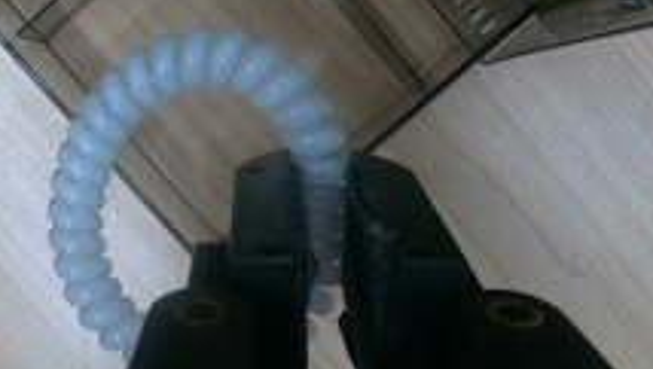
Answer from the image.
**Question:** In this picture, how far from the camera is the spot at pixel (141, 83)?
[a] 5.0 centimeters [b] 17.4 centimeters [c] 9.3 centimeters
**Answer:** [c]

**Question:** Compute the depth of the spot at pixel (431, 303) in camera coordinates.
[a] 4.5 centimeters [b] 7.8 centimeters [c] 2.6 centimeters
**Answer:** [b]

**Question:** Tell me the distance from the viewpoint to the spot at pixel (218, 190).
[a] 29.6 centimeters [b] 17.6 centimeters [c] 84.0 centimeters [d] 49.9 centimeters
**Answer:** [b]

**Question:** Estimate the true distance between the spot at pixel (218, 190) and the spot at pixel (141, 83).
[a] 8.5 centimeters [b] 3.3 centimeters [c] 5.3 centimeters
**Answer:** [a]

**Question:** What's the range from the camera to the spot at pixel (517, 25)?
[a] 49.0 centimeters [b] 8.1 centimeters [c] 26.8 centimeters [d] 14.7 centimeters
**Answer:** [d]

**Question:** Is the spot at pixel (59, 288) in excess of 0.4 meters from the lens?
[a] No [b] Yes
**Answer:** [a]

